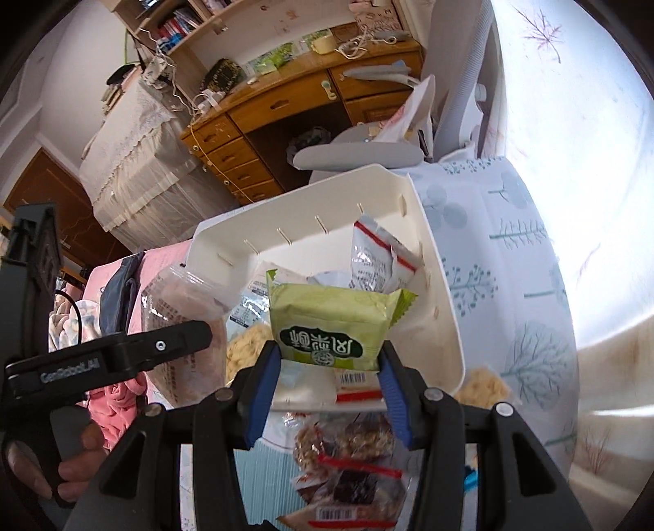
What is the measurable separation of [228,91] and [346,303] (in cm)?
149.5

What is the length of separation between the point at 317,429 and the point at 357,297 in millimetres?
178

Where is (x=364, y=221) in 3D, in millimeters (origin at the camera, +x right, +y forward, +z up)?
(36, 239, 58)

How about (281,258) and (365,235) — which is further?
(281,258)

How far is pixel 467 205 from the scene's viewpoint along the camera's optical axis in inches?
11.16

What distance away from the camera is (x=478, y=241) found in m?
0.259

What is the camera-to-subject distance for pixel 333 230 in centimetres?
34.3

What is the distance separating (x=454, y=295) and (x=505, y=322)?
66 mm

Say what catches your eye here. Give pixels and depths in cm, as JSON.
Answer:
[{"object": "green packet", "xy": [330, 322], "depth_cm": 10.1}]

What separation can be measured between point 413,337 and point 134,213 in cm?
193.3

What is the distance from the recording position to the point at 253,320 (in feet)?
0.946

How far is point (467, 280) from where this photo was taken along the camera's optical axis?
0.811ft

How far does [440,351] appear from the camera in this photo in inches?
8.84

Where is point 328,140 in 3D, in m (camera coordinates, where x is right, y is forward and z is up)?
(0.002, 1.241, 0.790)

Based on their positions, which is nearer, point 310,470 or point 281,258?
point 310,470

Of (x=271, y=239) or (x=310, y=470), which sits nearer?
(x=310, y=470)

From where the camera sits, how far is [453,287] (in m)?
0.251

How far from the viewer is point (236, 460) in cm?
25.0
